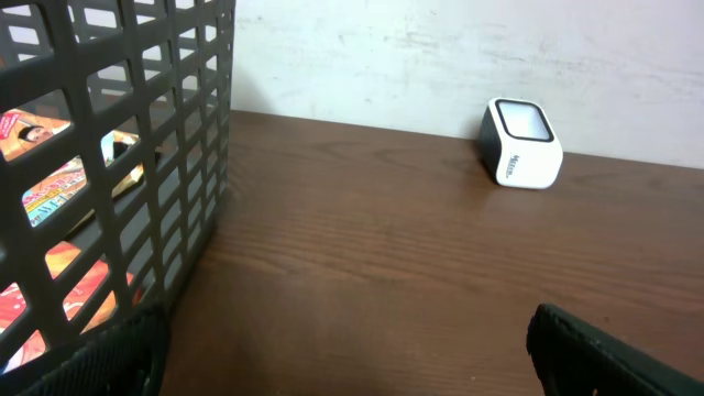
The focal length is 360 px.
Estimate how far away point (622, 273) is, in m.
0.369
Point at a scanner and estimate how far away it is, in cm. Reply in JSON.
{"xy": [523, 143], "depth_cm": 46.2}
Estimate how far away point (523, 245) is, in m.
0.387
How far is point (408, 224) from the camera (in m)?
0.393
